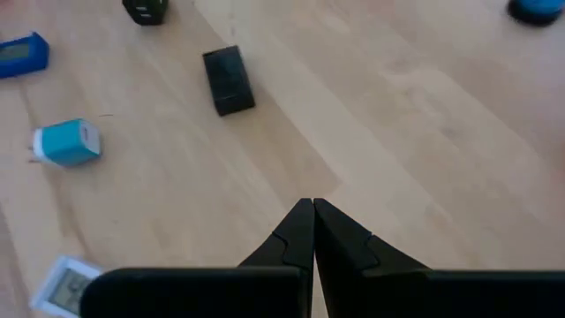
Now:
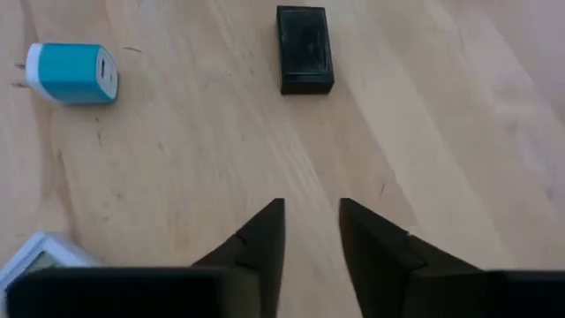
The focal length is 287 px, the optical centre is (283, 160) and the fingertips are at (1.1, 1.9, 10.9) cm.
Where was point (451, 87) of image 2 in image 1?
[351, 72]
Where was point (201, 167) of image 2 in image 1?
[171, 186]
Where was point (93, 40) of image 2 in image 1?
[75, 115]
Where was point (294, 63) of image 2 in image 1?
[221, 90]
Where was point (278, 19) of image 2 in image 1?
[205, 64]
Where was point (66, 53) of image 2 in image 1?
[59, 130]
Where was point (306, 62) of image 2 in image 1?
[230, 87]
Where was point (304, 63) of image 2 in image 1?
[229, 88]
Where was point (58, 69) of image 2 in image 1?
[55, 142]
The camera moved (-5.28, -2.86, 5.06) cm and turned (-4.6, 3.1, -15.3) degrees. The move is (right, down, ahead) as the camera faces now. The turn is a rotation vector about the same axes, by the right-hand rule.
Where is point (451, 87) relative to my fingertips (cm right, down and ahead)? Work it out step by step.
Same point in image 1: (351, 72)
Lens distortion: small
Without the rotation = (351, 72) rotated by (4.6, -3.1, 15.3) degrees = (360, 67)
Disparity in x = 360 - 451 = -91 px
Pixels from centre = 360 - 283 = 77 px
Depth = (focal length * move right - pixels from centre * move ahead) / disparity = (287 * (-5.28) - 77 * 5.06) / (-91) = (-1515.36 - 389.62) / (-91) = -1904.98 / (-91) = 20.9 cm
Right of the camera = (x - centre x) * depth / focal length = (451 - 283) * 20.9 / 287 = 12.2 cm
Down from the camera = (y - centre y) * depth / focal length = (87 - 160) * 20.9 / 287 = -5.3 cm
From the fingertips = (right, down, depth) - fingertips = (12.2, -5.3, 20.9) - (1.1, 1.9, 10.9) = (11.1, -7.2, 10.0) cm
If I closed now, would that point be between the fingertips? no
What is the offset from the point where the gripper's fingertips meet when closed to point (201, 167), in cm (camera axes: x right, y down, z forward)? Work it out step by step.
Same point in image 1: (171, 186)
Lens distortion: small
Without the rotation = (171, 186) rotated by (4.6, -3.1, 15.3) degrees = (153, 130)
Disparity in x = 153 - 201 = -48 px
Pixels from centre = 153 - 283 = -130 px
Depth = (focal length * move right - pixels from centre * move ahead) / disparity = (287 * (-5.28) - (-130) * 5.06) / (-48) = (-1515.36 - (-657.8)) / (-48) = -857.56 / (-48) = 17.9 cm
Right of the camera = (x - centre x) * depth / focal length = (201 - 283) * 17.9 / 287 = -5.1 cm
Down from the camera = (y - centre y) * depth / focal length = (167 - 160) * 17.9 / 287 = 0.4 cm
From the fingertips = (right, down, depth) - fingertips = (-5.1, 0.4, 17.9) - (1.1, 1.9, 10.9) = (-6.2, -1.5, 7.0) cm
If I closed now, would that point be between the fingertips? no
